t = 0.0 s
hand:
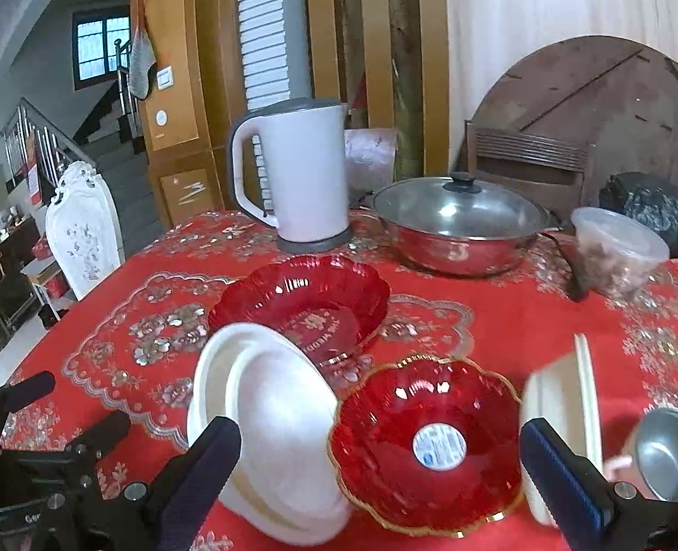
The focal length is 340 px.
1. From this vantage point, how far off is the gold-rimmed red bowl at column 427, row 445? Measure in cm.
23.7 centimetres.
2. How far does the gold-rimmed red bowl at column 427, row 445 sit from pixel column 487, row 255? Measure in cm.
25.3 centimetres.
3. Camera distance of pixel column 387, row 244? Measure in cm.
54.9 centimetres.
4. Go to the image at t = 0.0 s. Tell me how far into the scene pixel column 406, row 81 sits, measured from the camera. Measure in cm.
93.1 centimetres.
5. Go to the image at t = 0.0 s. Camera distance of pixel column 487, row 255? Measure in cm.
39.1 centimetres.
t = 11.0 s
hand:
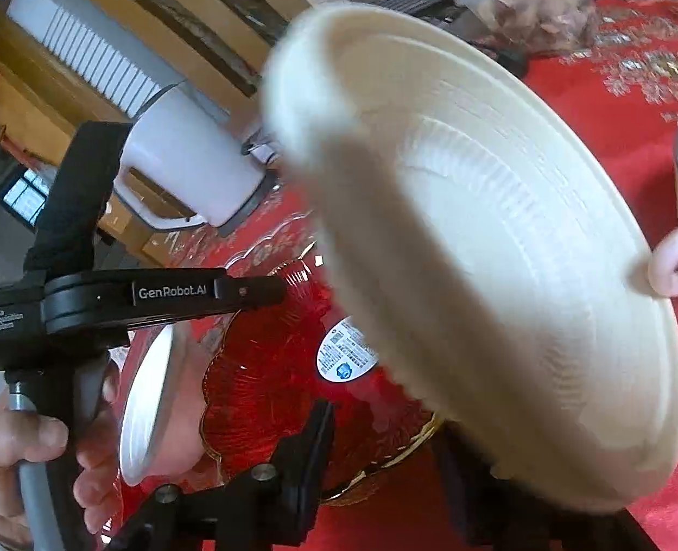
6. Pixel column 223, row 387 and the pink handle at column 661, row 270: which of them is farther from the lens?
Pixel column 223, row 387.
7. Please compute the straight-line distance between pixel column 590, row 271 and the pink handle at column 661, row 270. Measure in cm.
2.8 centimetres.
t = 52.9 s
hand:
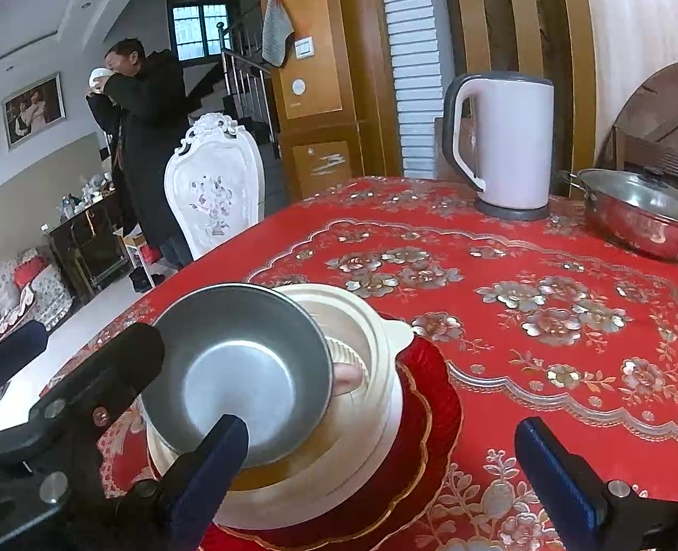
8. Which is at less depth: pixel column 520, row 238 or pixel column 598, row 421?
Pixel column 598, row 421.
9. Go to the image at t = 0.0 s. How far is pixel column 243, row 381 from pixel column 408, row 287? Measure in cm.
29.3 centimetres.
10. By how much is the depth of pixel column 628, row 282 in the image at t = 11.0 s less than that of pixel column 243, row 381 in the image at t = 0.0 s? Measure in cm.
10.7 centimetres.
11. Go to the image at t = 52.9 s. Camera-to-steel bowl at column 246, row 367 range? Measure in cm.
19.1 centimetres.
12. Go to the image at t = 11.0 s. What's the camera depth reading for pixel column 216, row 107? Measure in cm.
95.5 centimetres.
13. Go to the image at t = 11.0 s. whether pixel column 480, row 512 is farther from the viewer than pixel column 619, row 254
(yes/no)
No.
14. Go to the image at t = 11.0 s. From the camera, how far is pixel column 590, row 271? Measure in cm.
9.3 centimetres.
